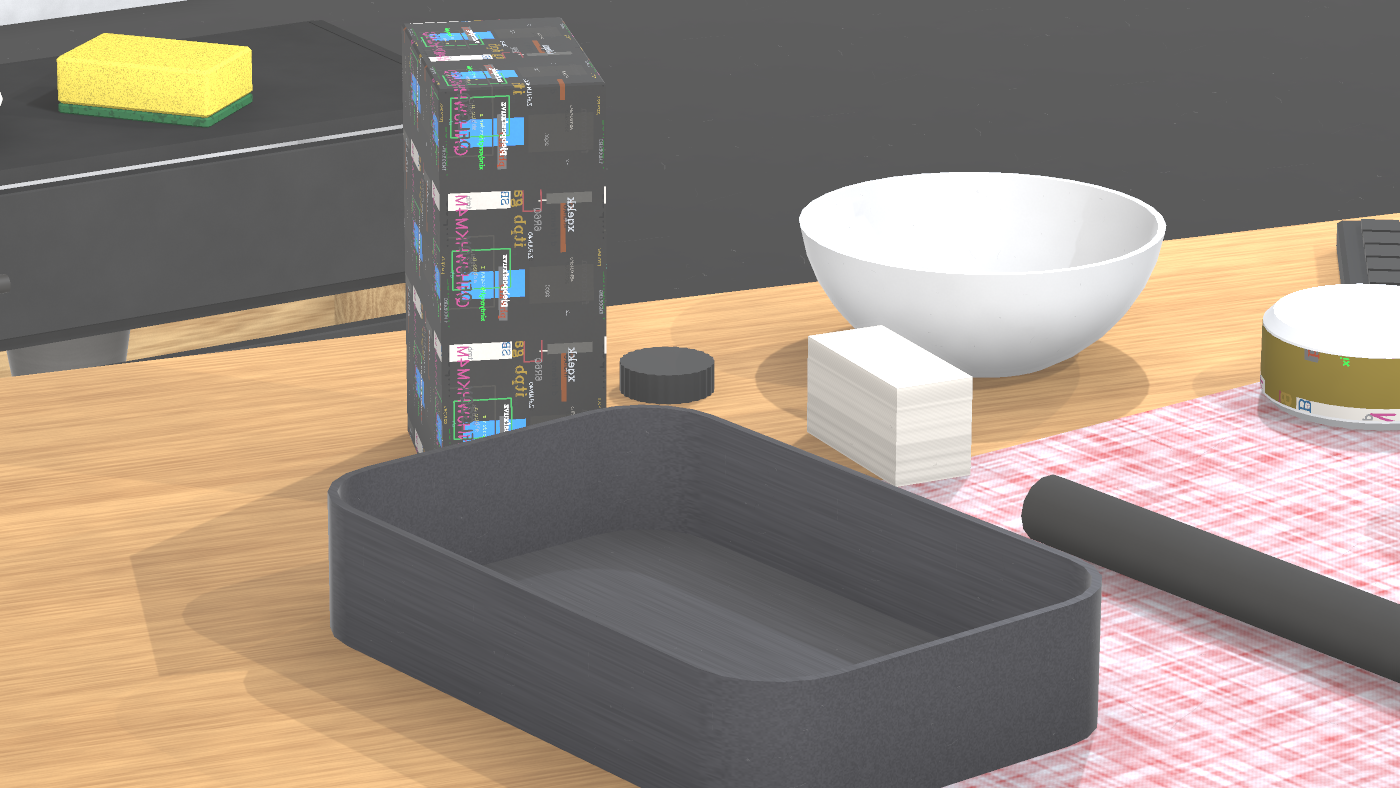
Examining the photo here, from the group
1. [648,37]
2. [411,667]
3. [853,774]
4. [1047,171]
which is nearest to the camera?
[853,774]

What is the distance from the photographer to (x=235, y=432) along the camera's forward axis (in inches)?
76.66

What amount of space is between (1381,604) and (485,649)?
0.980 ft

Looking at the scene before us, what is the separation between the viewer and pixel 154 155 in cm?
304.9

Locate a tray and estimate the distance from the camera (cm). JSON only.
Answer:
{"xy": [719, 593], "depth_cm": 177.3}

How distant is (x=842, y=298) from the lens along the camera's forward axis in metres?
2.002

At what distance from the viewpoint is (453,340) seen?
1.837 meters

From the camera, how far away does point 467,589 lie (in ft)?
5.476

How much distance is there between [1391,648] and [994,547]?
0.443 ft

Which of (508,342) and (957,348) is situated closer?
(508,342)

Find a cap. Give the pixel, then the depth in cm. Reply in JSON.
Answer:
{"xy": [667, 375], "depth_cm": 197.8}

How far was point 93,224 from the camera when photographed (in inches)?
119.15

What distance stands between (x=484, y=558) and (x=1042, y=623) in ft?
0.828

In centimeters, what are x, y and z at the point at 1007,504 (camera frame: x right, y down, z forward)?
(11.2, 4.0, 187.1)

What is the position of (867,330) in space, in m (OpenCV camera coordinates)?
(0.064, -0.024, 1.944)

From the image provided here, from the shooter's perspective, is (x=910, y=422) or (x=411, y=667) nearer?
(x=411, y=667)

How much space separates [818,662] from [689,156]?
3.256 meters

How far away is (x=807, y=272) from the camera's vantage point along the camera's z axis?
4.586 m

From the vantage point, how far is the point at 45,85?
10.441 feet
